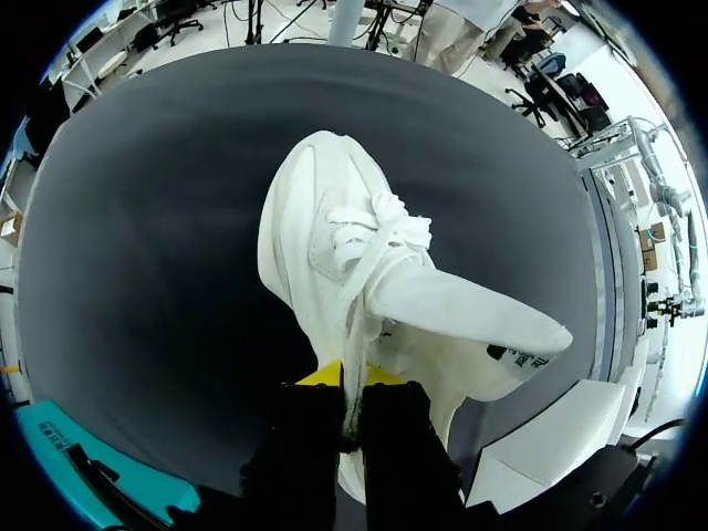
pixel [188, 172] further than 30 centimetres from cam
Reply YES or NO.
NO.
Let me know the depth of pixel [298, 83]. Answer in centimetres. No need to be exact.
About 24 centimetres.
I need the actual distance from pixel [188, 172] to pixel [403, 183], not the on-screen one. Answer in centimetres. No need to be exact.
About 25 centimetres.
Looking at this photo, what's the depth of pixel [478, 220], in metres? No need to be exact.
About 0.27 metres.
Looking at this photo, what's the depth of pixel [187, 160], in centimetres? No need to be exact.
About 20 centimetres.
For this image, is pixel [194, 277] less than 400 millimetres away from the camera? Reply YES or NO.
YES.
